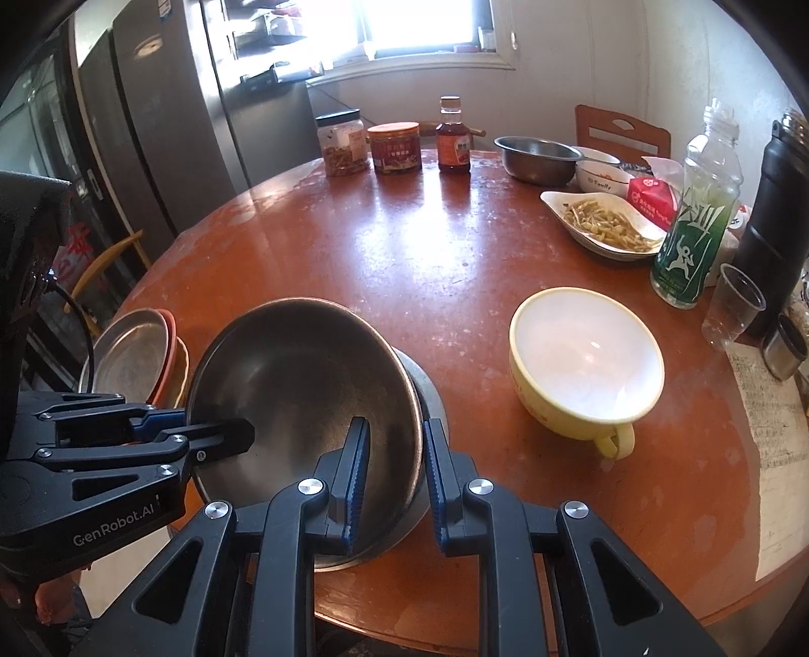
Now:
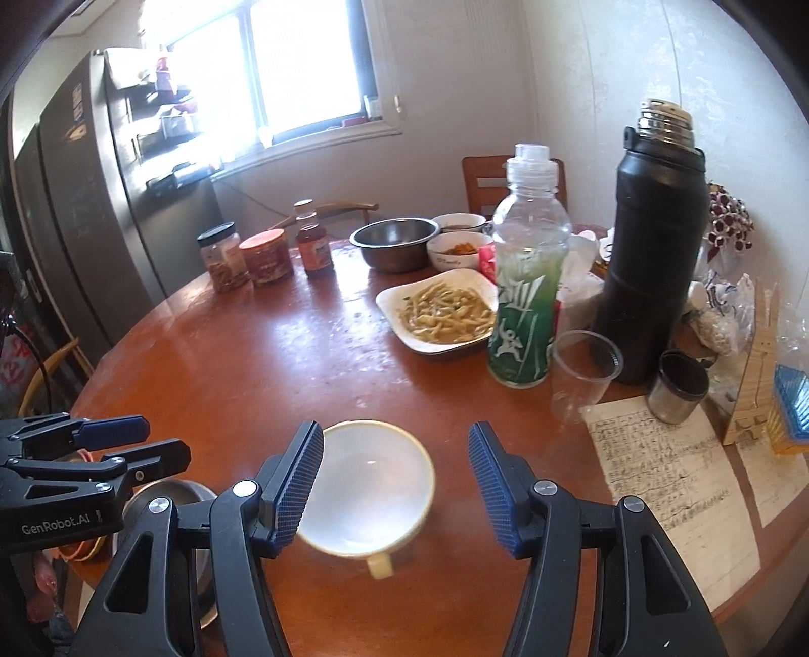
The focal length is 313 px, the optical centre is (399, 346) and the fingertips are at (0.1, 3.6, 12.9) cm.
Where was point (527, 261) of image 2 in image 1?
[713, 188]
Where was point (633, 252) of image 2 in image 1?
[773, 219]
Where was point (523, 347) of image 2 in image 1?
[694, 266]
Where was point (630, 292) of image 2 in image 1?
[767, 251]
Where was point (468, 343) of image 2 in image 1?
[638, 255]
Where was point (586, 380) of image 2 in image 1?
[735, 315]
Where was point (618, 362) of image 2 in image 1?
[762, 305]
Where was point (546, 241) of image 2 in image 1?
[728, 179]
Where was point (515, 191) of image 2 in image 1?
[708, 130]
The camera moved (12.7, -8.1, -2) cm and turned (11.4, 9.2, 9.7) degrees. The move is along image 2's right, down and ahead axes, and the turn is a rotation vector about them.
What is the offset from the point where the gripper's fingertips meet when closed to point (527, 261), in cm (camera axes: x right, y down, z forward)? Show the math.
In image 1: (713, 188)
Lens distortion: too large to triangulate
Estimated depth ≈ 22.5 cm
Right of the camera ≈ 10.1 cm
Down from the camera ≈ -6.7 cm
Offset = (right, down, depth) − fingertips = (10.1, -6.7, 22.5) − (0.1, 3.6, 12.9) = (10.0, -10.3, 9.6) cm
Between the fingers? no
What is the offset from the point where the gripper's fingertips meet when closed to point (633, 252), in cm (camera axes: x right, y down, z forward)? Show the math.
In image 1: (773, 219)
Lens distortion: too large to triangulate
Estimated depth ≈ 21.9 cm
Right of the camera ≈ 21.7 cm
Down from the camera ≈ -8.7 cm
Offset = (right, down, depth) − fingertips = (21.7, -8.7, 21.9) − (0.1, 3.6, 12.9) = (21.6, -12.3, 9.0) cm
Between the fingers? no
